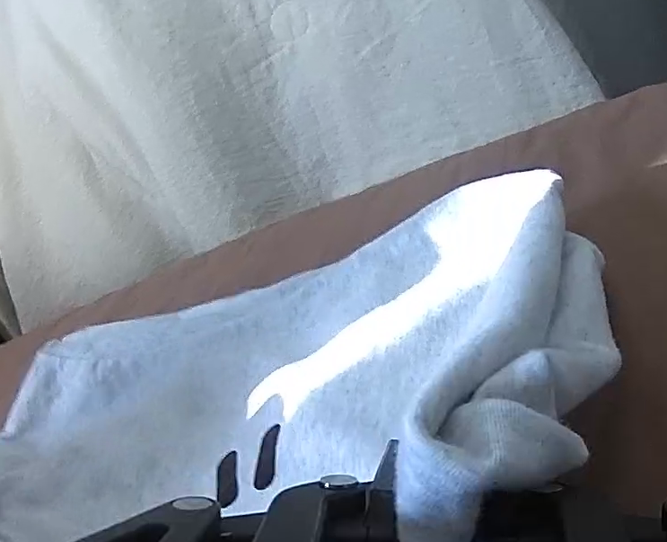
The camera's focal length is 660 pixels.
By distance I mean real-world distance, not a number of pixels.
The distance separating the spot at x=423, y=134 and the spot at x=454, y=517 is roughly 24.6 inches.
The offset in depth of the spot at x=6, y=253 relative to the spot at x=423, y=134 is 10.3 inches.
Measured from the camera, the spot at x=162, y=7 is 27.4 inches away.
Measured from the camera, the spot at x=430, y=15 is 25.6 inches away.
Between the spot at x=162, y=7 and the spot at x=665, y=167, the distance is 23.0 inches.
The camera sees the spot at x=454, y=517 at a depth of 3.8 inches.
